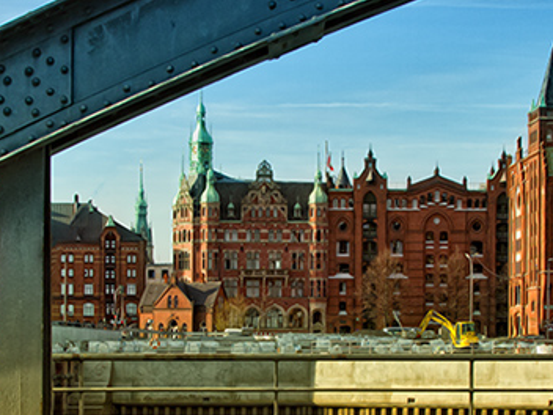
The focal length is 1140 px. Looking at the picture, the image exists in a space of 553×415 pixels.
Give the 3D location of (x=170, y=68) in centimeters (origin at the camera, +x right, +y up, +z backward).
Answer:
(-50, 65, -534)

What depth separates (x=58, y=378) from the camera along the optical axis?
39.7 m

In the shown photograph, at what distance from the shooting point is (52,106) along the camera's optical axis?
5377 mm

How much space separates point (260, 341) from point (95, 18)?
66751 mm

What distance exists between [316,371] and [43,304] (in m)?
43.1

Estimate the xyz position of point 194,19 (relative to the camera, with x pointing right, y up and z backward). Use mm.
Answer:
(-387, 878, -5363)

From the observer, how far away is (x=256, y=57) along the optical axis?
5351 millimetres

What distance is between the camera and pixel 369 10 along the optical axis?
5.33 metres

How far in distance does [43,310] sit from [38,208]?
50cm

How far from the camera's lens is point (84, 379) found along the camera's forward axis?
147 ft

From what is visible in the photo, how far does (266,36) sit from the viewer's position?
5.30m

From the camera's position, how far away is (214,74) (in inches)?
213

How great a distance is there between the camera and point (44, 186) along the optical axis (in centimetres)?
550

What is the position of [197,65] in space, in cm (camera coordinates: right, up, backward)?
(-37, 66, -532)

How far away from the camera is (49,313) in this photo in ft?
18.0

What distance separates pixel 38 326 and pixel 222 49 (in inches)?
62.9
